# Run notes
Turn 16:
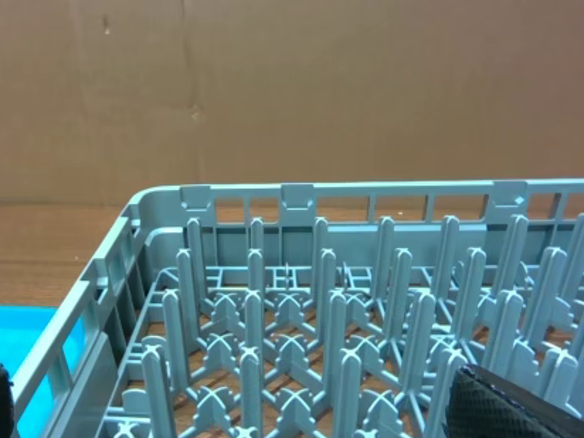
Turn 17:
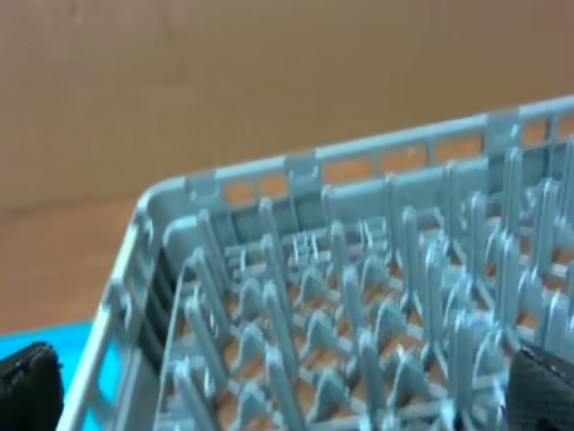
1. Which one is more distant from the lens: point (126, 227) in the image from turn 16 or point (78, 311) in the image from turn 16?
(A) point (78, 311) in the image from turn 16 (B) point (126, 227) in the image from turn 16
B
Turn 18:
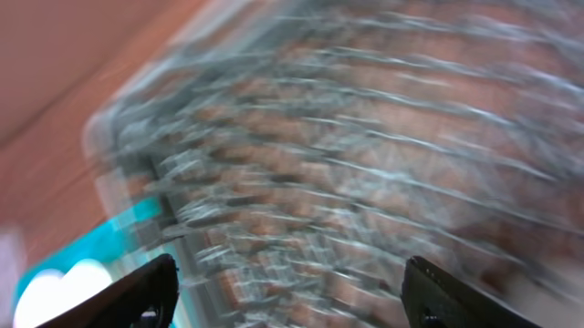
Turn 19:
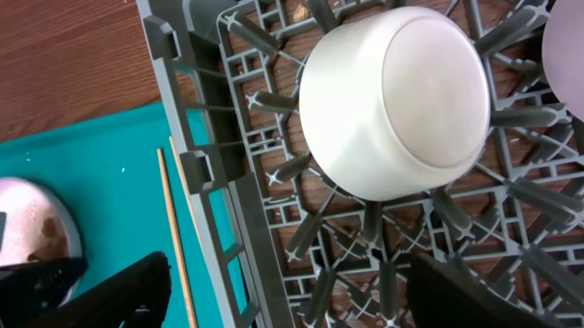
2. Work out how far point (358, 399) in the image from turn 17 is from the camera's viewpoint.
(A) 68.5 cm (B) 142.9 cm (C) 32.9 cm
C
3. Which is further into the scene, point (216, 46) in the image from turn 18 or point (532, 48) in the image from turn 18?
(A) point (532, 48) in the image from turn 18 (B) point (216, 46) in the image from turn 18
B
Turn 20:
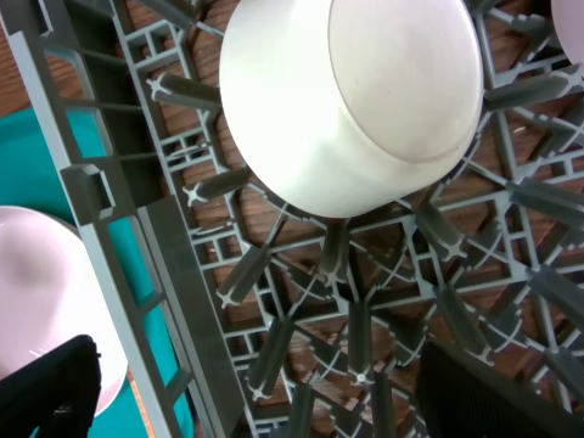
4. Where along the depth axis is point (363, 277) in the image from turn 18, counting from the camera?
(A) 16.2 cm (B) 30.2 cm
B
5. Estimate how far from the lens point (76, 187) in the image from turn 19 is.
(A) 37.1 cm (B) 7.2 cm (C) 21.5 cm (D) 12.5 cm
A
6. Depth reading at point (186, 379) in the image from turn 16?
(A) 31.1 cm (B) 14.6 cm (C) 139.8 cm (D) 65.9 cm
A
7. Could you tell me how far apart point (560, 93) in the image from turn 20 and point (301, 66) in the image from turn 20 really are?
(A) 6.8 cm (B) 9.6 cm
B
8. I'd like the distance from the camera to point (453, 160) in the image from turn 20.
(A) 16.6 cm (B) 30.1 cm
A
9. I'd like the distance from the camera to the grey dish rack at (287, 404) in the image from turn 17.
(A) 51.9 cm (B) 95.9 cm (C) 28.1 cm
C
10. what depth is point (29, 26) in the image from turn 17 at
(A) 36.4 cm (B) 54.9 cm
B
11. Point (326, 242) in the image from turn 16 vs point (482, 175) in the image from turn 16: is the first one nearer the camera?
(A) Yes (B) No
A
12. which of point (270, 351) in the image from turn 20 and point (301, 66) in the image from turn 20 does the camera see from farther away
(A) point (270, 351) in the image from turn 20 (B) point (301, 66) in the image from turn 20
A
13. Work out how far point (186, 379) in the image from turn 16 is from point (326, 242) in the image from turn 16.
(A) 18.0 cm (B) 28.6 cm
A
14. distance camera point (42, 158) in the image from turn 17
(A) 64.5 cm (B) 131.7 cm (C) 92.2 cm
A
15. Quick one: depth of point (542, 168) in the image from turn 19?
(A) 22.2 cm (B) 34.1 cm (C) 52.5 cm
A
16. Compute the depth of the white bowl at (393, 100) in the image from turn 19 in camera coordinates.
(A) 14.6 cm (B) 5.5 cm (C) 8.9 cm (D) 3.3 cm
A
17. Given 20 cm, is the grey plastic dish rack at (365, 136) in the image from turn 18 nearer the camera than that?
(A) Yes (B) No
B
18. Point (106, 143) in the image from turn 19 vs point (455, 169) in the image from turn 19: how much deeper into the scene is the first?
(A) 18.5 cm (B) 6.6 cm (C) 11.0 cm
A
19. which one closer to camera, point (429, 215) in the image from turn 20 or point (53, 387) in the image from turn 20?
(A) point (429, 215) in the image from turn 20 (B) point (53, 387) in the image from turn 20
B
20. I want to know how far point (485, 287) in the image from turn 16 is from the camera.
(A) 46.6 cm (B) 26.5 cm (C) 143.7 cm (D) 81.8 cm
A
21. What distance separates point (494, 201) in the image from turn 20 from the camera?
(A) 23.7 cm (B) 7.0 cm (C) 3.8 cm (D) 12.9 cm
A
